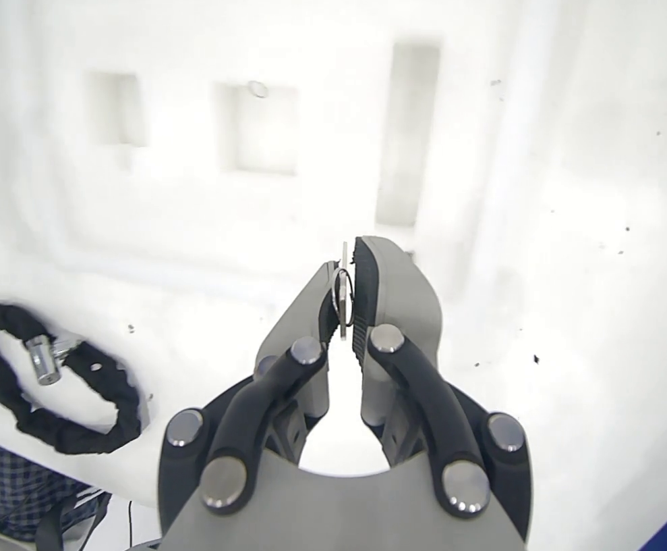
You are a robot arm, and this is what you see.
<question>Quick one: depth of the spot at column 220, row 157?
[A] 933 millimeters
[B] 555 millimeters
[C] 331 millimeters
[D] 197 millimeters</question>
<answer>D</answer>
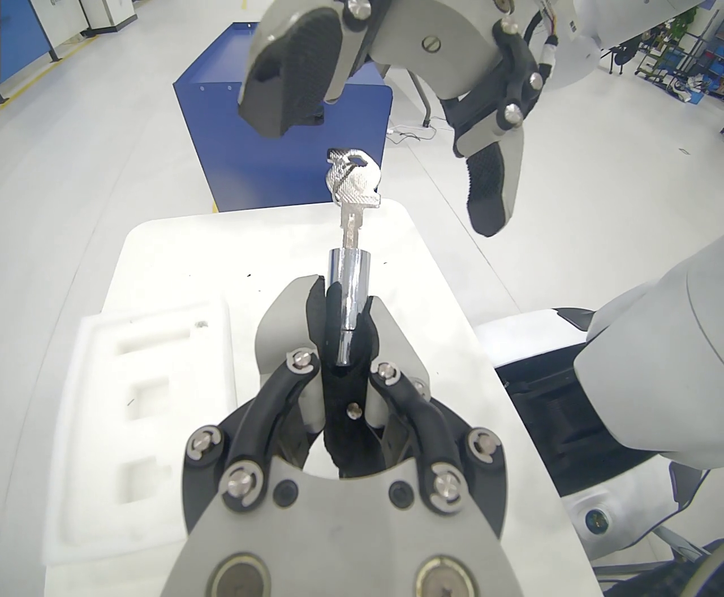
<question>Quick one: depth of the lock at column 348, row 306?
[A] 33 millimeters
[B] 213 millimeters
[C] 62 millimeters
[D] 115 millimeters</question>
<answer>D</answer>
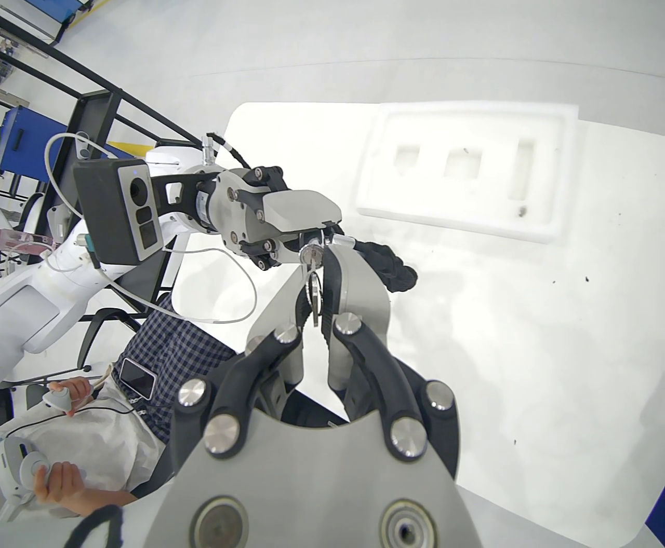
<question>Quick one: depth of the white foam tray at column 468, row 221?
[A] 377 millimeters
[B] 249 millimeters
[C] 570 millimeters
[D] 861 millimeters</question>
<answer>A</answer>
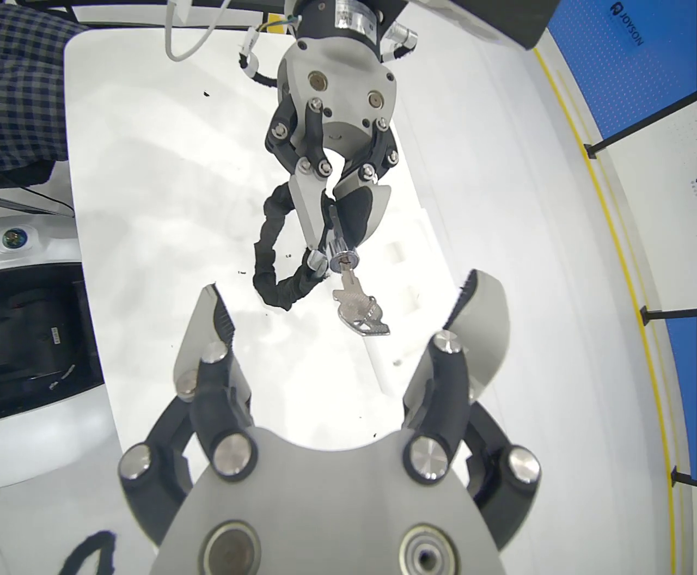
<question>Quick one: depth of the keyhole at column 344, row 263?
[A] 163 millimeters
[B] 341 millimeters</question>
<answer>A</answer>
